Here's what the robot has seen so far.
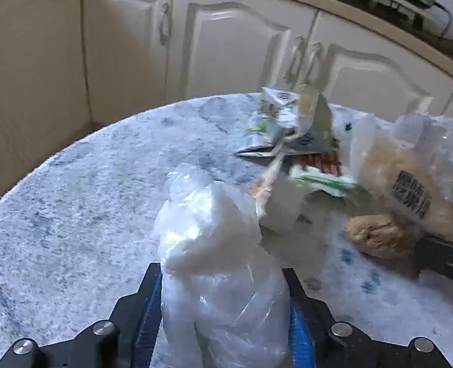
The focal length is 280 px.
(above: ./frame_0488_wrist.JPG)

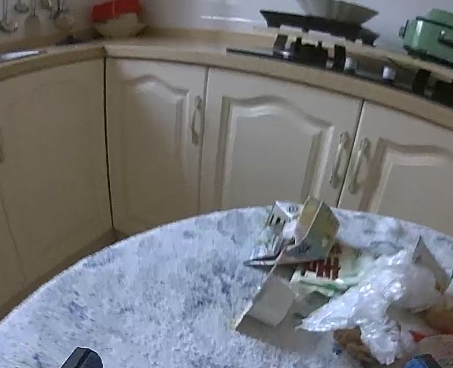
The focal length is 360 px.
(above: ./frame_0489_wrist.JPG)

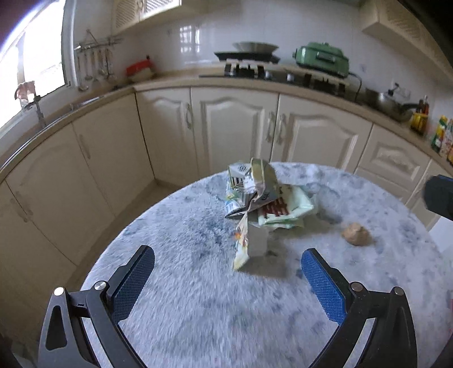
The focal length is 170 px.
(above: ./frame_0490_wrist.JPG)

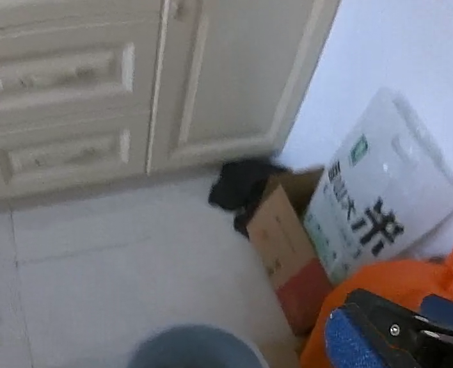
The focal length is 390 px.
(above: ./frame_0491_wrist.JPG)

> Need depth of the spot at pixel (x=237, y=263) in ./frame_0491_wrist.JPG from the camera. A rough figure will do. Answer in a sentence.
It's 101 centimeters away.
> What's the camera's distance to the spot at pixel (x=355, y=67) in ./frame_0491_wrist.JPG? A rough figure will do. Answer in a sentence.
It's about 79 centimeters away.
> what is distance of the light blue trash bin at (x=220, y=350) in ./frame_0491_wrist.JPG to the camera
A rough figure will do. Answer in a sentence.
The camera is 68 centimeters from the light blue trash bin at (x=220, y=350) in ./frame_0491_wrist.JPG.
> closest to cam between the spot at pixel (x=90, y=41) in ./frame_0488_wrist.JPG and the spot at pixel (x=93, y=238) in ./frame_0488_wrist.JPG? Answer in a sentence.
That would be the spot at pixel (x=93, y=238) in ./frame_0488_wrist.JPG.
